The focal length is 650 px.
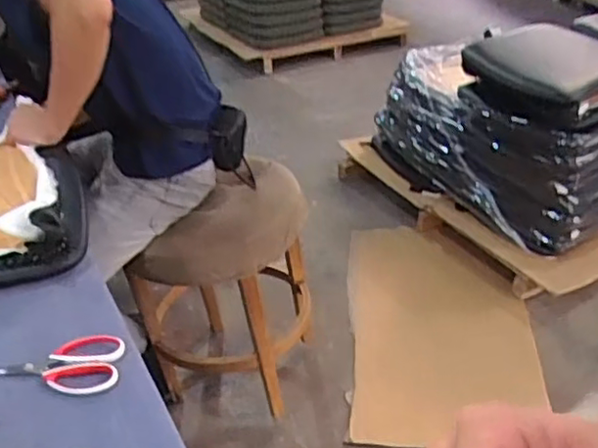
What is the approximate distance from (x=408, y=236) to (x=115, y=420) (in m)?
1.714

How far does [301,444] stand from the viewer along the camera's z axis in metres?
1.582

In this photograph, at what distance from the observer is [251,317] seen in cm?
152.0

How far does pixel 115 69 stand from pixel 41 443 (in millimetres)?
881

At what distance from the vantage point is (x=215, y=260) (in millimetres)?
1446

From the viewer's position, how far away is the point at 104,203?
4.565ft

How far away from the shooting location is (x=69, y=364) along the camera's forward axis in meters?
0.871

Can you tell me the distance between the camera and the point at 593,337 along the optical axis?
2055mm

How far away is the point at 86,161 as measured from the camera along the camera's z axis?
5.523 feet

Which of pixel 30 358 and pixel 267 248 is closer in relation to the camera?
pixel 30 358

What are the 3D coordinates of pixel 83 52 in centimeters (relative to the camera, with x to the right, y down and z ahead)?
(-38.8, -30.8, 126.4)

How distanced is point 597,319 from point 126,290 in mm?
1498

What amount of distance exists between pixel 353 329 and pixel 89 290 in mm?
1083

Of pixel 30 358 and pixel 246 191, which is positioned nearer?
pixel 30 358

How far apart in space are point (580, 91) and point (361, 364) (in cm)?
110.6

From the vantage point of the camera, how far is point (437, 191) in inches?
96.82

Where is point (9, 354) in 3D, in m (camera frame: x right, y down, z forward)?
(-0.395, 0.183, 0.916)

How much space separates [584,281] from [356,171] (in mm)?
993

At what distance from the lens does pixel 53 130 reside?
1340 mm

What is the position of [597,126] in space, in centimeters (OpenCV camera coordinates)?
(96.7, -30.9, 207.9)
